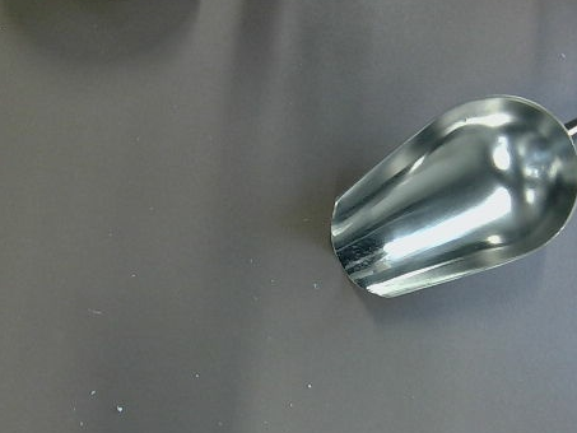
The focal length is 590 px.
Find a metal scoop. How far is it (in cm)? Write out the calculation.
Position in the image: (478, 191)
Endpoints: (503, 97), (550, 239)
Size in pixels = sqrt((550 - 503)^2 + (239 - 97)^2) = 150 px
Physical size ≈ 8.8 cm
Depth = focal length * physical size / size in pixels = 590 * 8.8 / 150 = 34.6 cm
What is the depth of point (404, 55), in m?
0.386
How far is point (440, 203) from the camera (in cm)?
35.3
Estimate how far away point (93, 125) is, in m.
0.379
